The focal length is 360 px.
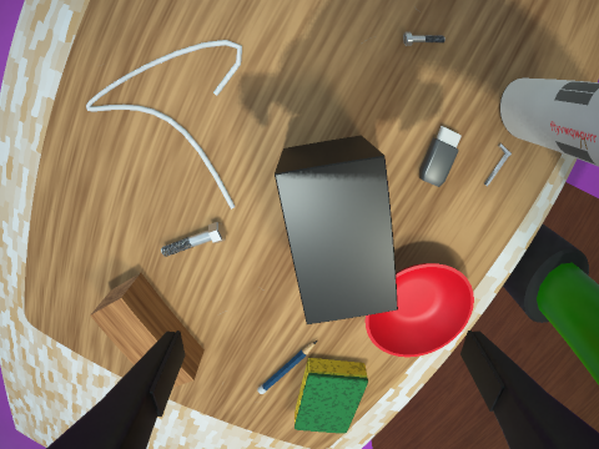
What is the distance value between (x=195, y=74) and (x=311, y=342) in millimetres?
268

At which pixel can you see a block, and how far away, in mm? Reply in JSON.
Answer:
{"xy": [338, 227], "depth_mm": 205}

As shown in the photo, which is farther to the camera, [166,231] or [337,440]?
[337,440]

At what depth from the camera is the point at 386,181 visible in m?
0.195

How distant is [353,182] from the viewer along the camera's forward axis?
0.195m

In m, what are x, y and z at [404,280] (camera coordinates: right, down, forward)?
(0.096, 0.050, 0.312)

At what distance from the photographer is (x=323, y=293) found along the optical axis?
0.222 m

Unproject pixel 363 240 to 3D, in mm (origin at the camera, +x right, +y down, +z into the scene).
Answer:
(38, 9, 208)

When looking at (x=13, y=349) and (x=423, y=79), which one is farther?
(x=13, y=349)

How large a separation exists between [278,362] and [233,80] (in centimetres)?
27.5

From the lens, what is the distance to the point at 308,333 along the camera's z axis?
1.116ft

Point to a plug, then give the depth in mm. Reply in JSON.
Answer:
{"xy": [439, 157], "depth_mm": 262}

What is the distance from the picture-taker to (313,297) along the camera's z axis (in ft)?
0.732

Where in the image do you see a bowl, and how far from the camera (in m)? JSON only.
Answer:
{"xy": [423, 311], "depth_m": 0.325}

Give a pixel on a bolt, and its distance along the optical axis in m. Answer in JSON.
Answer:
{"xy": [197, 238], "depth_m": 0.290}

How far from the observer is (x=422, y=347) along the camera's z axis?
0.317 m

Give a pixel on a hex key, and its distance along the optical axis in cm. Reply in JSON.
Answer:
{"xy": [501, 162], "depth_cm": 27.0}

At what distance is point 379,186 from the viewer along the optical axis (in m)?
0.196

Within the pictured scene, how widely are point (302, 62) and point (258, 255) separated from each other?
0.536 feet

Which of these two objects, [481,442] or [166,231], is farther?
[481,442]

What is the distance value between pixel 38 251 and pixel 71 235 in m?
0.059

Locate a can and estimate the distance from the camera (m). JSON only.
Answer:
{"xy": [584, 121], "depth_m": 0.154}

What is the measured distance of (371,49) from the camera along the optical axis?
9.61 inches
